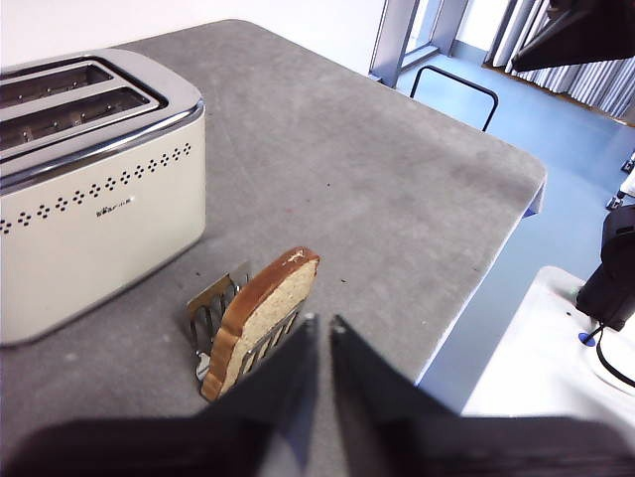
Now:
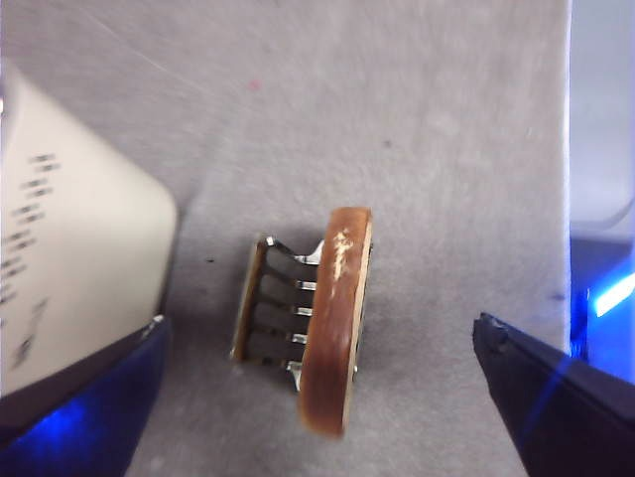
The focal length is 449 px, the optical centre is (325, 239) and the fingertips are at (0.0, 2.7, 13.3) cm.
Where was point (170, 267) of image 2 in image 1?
[169, 262]
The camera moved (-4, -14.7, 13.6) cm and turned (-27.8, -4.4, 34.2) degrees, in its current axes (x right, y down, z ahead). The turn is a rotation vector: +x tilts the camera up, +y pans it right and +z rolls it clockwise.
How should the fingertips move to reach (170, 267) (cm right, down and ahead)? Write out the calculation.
Same point in image 1: (169, 262)
Lens distortion: small
With the camera's turn undone = (169, 262) rotated by (27.8, 4.4, -34.2) degrees = (175, 128)
Shift in y = 128 - 267 = -139 px
Pixels from centre = 128 - 239 = -111 px
Depth = (focal length × move down - pixels from centre × move ahead) / shift = (449 × (-14.7) - (-111) × 13.6) / (-139) = (-6600.3 - (-1509.6)) / (-139) = -5090.7 / (-139) = 36.6 cm
Right of the camera = (x - centre x) × depth / focal length = (170 - 325) × 36.6 / 449 = -12.6 cm
Down from the camera = (y - centre y) × depth / focal length = (267 - 239) × 36.6 / 449 = 2.3 cm
Offset = (right, down, depth) - fingertips = (-12.6, 2.3, 36.6) - (0.0, 2.7, 13.3) = (-12.6, -0.4, 23.3) cm
Is that point where the fingertips would close? no
